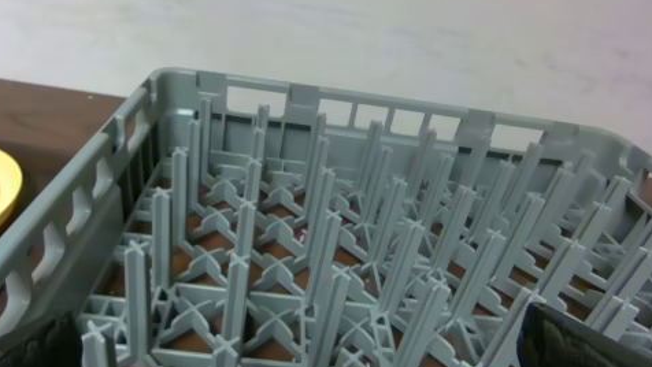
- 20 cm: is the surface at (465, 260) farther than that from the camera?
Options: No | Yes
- Yes
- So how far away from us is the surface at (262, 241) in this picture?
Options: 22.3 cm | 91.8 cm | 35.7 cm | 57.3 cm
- 35.7 cm
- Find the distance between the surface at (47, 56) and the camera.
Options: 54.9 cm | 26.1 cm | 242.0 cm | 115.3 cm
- 54.9 cm
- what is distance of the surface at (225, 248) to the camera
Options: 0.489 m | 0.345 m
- 0.345 m
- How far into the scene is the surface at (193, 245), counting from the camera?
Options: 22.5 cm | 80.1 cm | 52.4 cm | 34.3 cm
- 34.3 cm
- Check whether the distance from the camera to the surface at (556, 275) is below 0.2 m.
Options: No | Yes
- No
